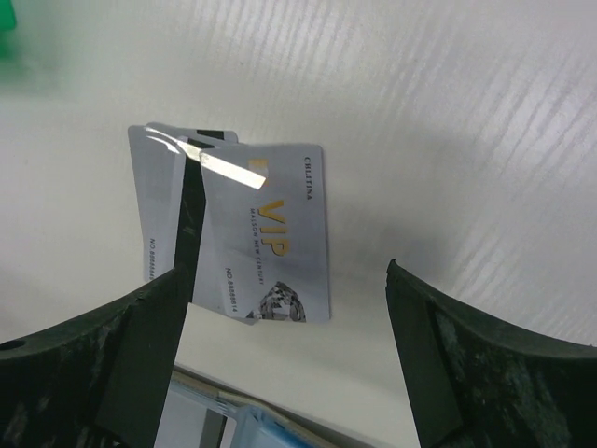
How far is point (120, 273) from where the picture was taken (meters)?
0.200 meters
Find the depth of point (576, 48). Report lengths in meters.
0.117 meters
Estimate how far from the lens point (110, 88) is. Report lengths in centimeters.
16.2 centimeters
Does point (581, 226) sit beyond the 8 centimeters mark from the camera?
Yes
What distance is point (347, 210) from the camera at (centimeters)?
15.5 centimeters
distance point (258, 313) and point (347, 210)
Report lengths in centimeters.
7.2 centimeters
